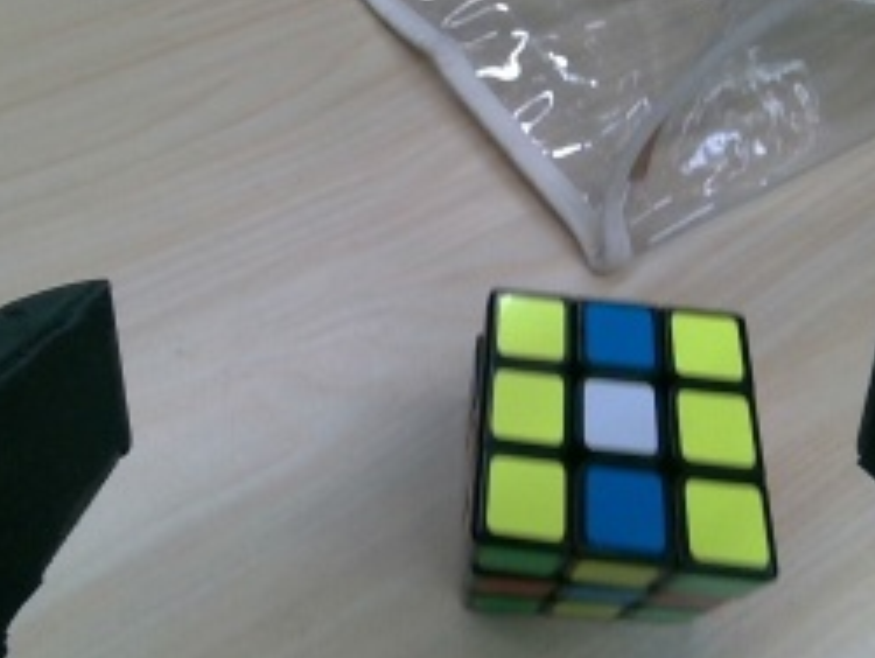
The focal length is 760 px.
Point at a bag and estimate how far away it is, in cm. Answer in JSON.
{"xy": [687, 12], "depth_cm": 30.7}
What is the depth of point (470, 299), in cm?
23.4
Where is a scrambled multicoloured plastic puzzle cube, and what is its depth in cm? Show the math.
Pixel: (621, 526)
Endpoints: (474, 451), (761, 464)
Size in pixels = √((761 - 474)² + (464 - 451)²) = 287 px
Physical size ≈ 5.5 cm
Depth = focal length × physical size / size in pixels = 760 × 5.5 / 287 = 14.6 cm
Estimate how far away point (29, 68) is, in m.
0.291
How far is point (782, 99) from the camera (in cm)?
28.0
